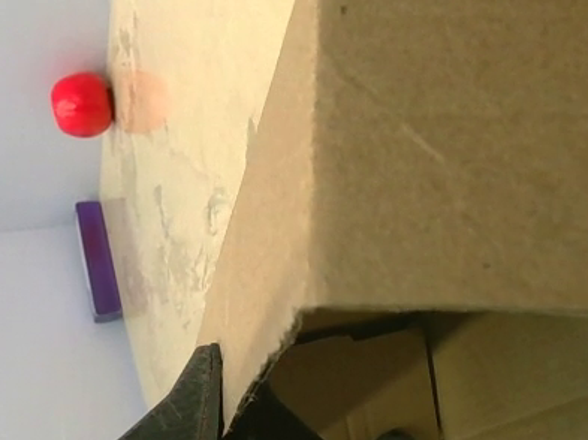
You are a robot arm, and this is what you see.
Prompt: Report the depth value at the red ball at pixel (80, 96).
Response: 689mm

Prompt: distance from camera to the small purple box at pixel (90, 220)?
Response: 925mm

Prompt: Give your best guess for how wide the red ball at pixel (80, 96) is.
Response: 69mm

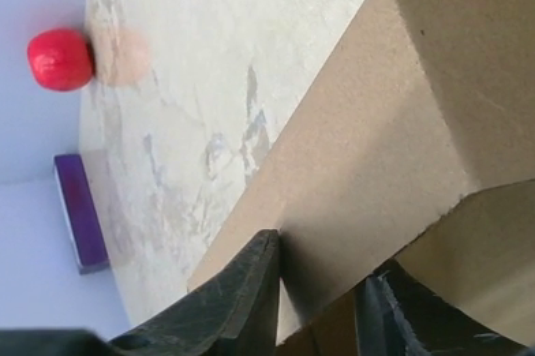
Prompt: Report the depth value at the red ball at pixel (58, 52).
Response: 634mm

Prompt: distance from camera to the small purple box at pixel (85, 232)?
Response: 819mm

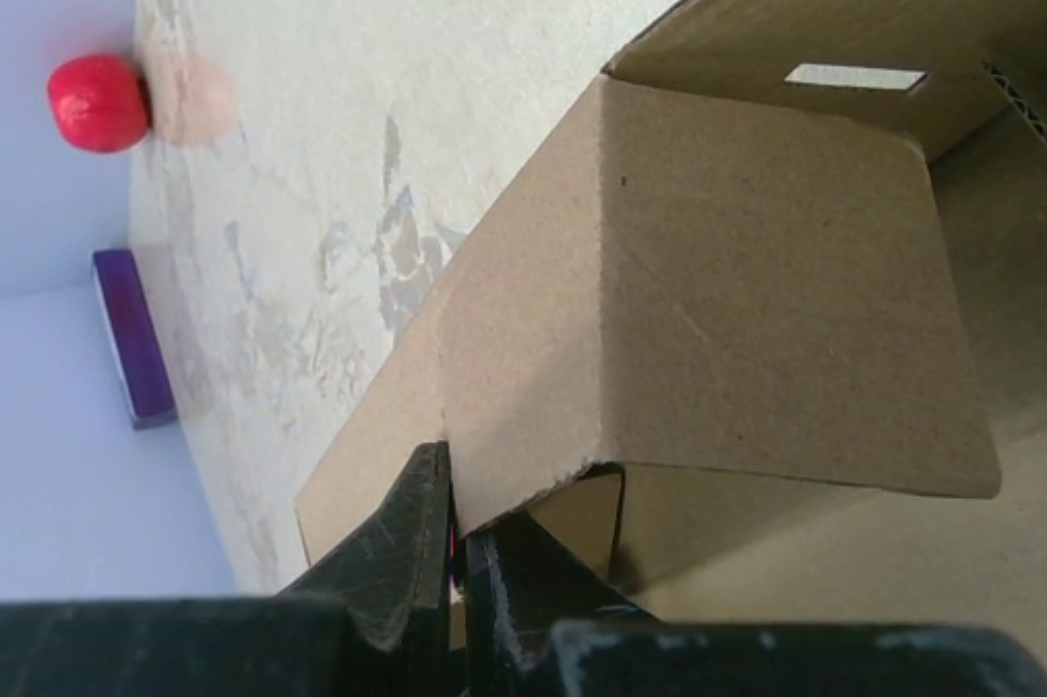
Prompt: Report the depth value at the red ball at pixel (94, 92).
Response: 624mm

